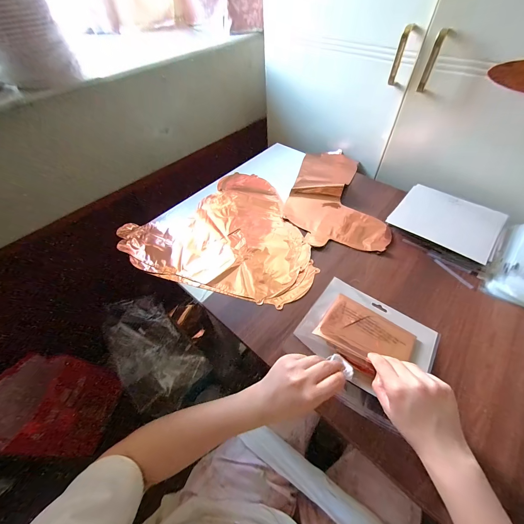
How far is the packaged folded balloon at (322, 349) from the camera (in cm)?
41.0
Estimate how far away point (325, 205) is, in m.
0.62
